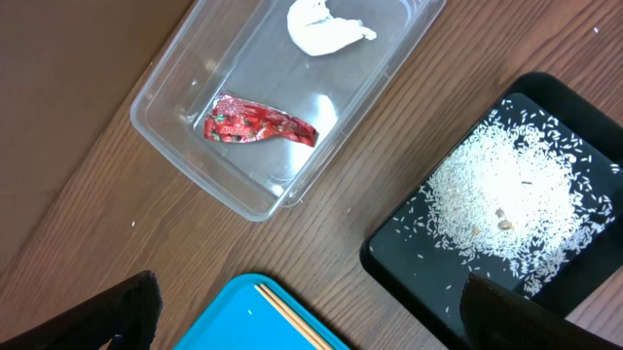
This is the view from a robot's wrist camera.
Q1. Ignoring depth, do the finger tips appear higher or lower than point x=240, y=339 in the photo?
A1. In the photo, the finger tips appear higher than point x=240, y=339.

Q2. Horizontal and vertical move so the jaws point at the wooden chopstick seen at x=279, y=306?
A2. Translate 3.7 cm left and 23.8 cm down.

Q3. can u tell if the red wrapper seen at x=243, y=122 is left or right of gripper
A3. From what I can see, left.

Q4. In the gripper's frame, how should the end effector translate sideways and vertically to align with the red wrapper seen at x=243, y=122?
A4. Go 7.9 cm left and 2.9 cm down.

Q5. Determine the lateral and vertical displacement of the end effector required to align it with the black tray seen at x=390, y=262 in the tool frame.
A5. The gripper should go 9.4 cm right and 17.7 cm down.

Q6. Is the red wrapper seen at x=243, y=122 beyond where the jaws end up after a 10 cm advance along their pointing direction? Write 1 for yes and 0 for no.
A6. 1

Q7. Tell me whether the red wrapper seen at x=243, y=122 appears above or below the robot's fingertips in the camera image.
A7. The red wrapper seen at x=243, y=122 appears above the robot's fingertips in the camera image.

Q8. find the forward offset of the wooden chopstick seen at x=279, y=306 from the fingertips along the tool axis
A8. The wooden chopstick seen at x=279, y=306 is 21.2 cm ahead.

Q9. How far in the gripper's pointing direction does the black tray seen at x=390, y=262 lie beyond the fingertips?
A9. Looks like 22.1 cm.

